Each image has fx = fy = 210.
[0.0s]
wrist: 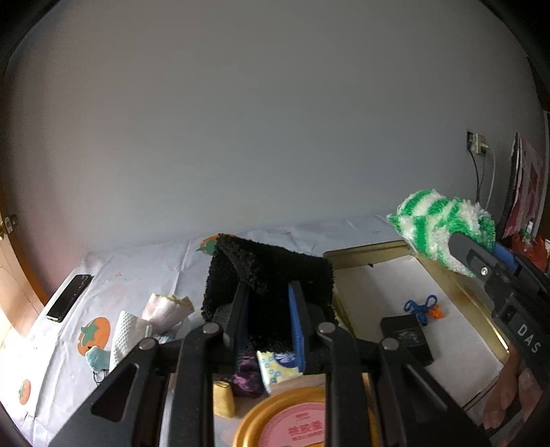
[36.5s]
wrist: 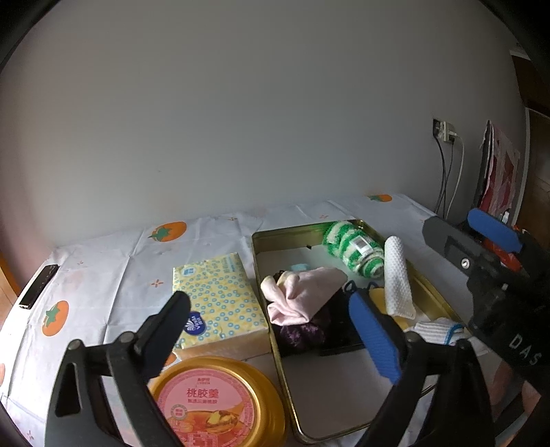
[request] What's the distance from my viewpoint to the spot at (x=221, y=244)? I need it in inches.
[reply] 15.7
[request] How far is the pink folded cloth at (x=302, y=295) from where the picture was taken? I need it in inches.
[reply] 6.2
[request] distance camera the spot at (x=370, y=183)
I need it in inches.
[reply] 22.8
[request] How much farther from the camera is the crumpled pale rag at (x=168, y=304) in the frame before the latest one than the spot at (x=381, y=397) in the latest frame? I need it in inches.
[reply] 3.5
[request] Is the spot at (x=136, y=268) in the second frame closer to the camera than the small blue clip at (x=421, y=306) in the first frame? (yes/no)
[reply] no
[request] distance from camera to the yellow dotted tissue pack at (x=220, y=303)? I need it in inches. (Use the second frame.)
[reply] 7.7
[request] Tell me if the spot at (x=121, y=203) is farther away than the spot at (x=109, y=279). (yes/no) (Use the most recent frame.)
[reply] yes
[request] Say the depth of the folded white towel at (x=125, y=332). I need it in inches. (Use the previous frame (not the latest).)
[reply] 7.3
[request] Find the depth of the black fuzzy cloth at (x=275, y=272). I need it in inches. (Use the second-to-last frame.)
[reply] 4.9
